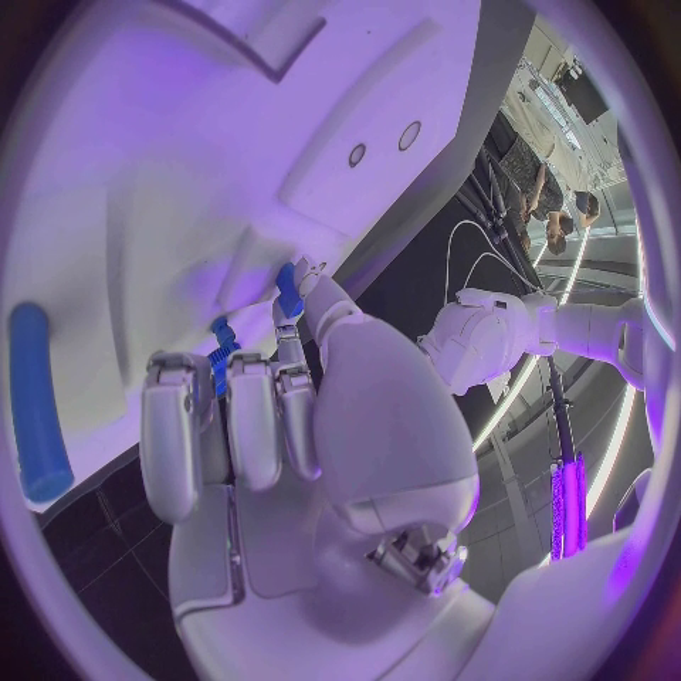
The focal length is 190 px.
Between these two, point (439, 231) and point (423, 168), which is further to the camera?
point (439, 231)

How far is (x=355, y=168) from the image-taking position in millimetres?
98

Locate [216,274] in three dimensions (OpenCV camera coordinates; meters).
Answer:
(-0.066, -0.029, 0.093)

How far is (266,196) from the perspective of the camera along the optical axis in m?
0.081

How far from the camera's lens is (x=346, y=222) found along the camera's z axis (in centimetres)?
14.8

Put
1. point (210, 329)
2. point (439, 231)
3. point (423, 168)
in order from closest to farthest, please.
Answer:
1. point (210, 329)
2. point (423, 168)
3. point (439, 231)

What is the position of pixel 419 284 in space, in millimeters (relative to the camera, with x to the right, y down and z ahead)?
(314, -162, 654)

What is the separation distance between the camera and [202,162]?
0.045m

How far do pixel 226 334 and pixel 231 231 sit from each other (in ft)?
0.223

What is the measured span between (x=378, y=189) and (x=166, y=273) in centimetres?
15.7

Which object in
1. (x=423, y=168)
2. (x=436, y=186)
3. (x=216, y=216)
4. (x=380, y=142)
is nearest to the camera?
(x=216, y=216)

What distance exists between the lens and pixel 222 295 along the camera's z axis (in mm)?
108

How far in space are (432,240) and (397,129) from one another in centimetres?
61.4

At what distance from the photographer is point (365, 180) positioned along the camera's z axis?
0.384 feet

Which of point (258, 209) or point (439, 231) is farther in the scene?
point (439, 231)

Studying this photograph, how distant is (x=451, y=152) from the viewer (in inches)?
7.67

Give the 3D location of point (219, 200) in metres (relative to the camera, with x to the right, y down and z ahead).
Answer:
(-0.047, -0.046, 0.063)

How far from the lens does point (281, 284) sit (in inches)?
5.13

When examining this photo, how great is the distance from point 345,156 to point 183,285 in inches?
3.95

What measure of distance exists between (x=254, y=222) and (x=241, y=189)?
0.067ft

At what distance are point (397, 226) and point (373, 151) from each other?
23.9 cm

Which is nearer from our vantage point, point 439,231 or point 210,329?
point 210,329

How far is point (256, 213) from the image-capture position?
8.4 centimetres
